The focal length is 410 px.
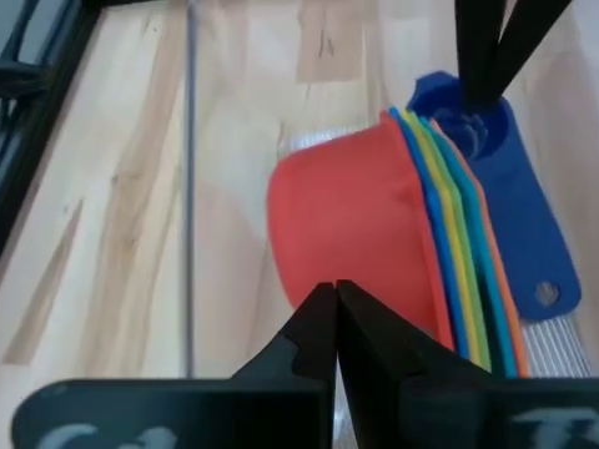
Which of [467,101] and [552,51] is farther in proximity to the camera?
[552,51]

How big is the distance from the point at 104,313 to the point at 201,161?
0.106 metres

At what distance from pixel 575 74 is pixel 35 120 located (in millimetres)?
351

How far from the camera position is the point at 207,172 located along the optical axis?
251mm

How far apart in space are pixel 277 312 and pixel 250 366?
14.5cm

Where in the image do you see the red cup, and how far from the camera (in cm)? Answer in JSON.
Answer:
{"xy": [347, 237], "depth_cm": 12.6}

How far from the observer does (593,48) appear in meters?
0.238

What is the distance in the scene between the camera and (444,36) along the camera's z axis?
26.3cm

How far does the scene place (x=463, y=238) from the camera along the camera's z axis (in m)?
0.124

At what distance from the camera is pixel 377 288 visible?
12.4 centimetres

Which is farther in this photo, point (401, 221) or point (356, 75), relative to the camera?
point (356, 75)

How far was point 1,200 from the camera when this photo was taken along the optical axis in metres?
0.260

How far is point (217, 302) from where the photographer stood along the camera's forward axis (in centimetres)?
21.3

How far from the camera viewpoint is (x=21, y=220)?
0.262 m

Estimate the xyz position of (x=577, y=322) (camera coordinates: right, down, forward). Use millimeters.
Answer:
(123, 44, 178)

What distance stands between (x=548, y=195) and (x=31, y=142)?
1.069 feet

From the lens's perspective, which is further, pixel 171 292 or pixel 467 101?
pixel 171 292

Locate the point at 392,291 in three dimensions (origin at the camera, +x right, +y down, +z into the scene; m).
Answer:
(0.028, 0.020, 0.123)
